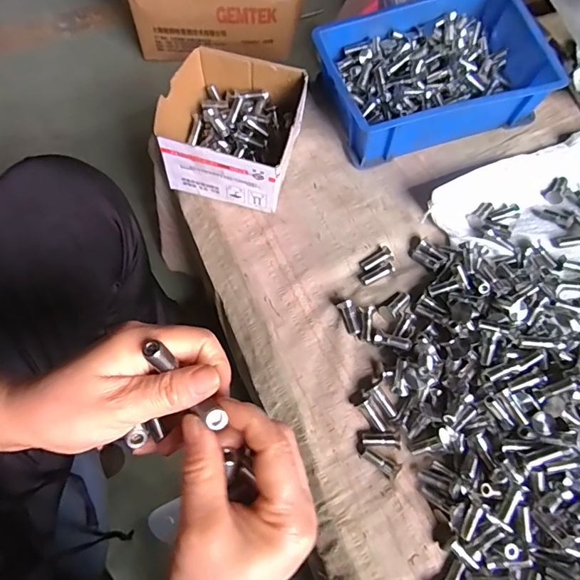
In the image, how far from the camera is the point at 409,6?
0.543 metres

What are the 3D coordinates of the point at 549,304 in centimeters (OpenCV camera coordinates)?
(26.8, 1.5, 45.6)

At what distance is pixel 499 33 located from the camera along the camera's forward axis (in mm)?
566

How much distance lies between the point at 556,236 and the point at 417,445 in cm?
30.6

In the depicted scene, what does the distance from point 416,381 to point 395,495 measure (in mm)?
102

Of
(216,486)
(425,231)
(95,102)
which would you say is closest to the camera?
(216,486)

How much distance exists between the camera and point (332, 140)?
1.896ft

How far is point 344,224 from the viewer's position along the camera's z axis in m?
0.513

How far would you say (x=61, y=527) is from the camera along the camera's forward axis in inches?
18.54

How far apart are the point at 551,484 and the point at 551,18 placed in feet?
2.283

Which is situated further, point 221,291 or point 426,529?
point 221,291

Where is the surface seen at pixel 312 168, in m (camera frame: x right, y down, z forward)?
(0.028, -0.152, 0.552)

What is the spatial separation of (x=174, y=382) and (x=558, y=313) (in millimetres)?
402

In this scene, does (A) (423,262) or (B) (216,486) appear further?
(A) (423,262)

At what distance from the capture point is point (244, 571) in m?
0.201

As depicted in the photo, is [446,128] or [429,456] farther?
[446,128]

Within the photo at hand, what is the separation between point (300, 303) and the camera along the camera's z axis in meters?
0.471

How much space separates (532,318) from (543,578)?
22.7 centimetres

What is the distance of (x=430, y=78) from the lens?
553mm

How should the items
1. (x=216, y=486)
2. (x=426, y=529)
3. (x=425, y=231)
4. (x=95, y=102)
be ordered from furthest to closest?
(x=95, y=102) > (x=425, y=231) > (x=426, y=529) > (x=216, y=486)

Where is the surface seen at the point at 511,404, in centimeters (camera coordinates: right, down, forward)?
(20.5, 10.6, 40.9)

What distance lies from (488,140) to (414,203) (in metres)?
0.146

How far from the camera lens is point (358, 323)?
454 millimetres
